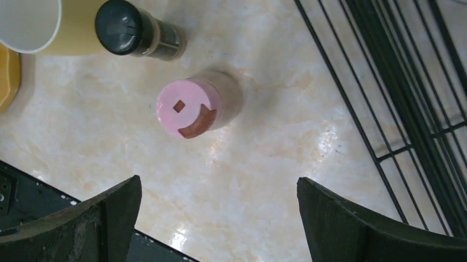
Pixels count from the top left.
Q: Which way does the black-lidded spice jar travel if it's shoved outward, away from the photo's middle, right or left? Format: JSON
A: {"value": "left"}
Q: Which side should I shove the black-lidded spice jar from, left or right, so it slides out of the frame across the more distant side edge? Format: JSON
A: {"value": "left"}
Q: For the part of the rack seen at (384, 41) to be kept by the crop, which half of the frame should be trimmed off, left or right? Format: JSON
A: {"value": "left"}
